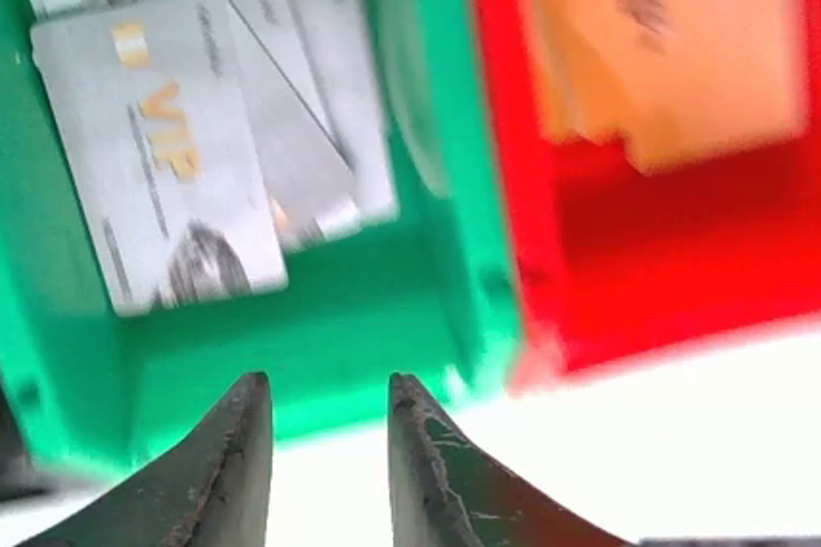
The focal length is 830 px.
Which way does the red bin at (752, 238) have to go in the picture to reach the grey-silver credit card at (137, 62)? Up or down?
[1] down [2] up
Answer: 2
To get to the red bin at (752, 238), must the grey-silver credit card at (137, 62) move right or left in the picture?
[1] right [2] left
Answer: 1
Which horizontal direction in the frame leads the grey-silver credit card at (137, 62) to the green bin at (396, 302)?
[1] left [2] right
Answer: 2
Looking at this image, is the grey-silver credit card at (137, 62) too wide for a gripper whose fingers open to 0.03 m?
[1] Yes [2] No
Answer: 1
